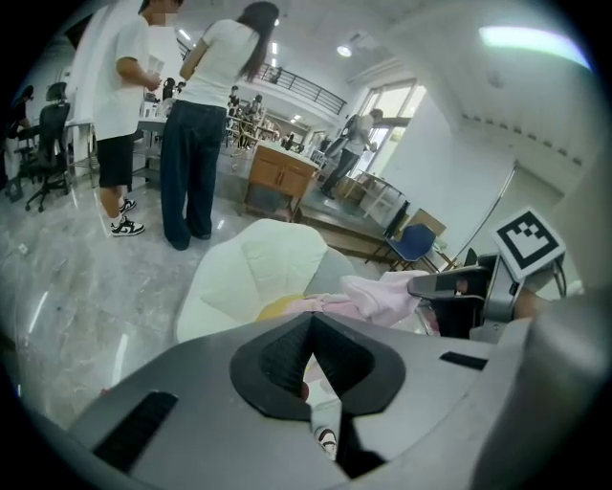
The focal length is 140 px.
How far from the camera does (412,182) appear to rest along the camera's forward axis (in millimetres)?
2295

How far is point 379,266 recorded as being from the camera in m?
1.89

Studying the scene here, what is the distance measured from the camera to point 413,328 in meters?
1.16

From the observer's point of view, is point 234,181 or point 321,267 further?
point 234,181

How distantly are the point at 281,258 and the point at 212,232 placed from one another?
846 mm

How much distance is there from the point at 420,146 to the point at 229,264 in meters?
3.65

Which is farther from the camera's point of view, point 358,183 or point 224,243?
point 358,183

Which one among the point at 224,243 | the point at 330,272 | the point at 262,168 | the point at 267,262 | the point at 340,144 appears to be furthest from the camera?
the point at 340,144

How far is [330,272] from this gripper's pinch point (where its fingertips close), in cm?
67.4

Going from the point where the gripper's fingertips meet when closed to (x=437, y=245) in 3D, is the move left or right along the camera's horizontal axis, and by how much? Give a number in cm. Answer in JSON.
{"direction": "right", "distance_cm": 157.7}

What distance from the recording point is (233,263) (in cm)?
48.7

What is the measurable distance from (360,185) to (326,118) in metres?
4.62

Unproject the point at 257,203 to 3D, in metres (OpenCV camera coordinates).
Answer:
(-0.531, -0.428, 1.440)

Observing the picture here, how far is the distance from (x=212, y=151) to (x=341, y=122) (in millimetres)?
6786

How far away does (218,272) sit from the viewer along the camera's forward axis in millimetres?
429

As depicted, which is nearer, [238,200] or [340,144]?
[238,200]

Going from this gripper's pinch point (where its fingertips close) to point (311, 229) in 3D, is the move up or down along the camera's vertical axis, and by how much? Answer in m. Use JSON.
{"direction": "up", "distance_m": 0.132}

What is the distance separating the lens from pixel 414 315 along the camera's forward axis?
1.34 m

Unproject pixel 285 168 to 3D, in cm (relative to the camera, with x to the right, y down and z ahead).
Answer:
(-20.9, -68.6, 122.3)

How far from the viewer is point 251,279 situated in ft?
1.83

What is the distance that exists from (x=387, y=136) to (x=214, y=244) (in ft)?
16.11

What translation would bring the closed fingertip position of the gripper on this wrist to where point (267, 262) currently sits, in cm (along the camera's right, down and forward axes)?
(-18.2, 2.5, 48.5)

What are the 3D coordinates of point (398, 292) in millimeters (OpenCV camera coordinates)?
(136, 73, 193)

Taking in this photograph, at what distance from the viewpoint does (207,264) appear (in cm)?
41.5

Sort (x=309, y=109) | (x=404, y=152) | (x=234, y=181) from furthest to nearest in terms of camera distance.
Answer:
(x=309, y=109)
(x=404, y=152)
(x=234, y=181)

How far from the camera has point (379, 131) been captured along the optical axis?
361.0cm

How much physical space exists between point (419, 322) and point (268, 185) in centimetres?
217.0
